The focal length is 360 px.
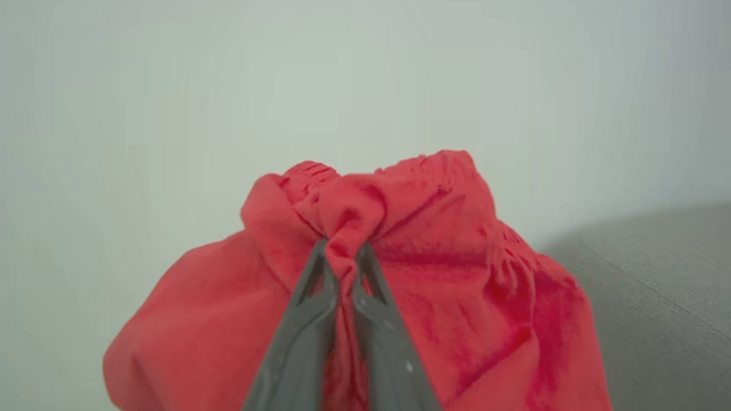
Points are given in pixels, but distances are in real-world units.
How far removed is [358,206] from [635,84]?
24.53 inches

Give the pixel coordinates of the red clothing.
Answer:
(494, 326)

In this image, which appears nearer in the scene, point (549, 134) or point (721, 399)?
point (721, 399)

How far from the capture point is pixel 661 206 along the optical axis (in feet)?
2.341

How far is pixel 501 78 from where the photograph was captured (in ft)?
1.604

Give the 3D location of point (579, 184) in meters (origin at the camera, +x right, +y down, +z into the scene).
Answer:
(0.352, -0.034, 0.617)

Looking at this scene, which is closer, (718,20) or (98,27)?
(98,27)

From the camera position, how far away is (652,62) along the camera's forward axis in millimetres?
546

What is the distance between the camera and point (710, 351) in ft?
1.288

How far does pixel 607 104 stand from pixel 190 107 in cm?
57.1

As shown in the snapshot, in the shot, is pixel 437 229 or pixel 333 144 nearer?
pixel 437 229

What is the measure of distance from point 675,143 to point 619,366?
41.0 cm

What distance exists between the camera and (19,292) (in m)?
0.386

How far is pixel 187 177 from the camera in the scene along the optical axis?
1.338 feet

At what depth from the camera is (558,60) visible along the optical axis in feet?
1.641

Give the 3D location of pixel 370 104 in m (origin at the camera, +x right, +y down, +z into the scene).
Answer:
(0.006, -0.121, 0.448)

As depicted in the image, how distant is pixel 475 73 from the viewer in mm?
473

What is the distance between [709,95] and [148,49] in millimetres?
818
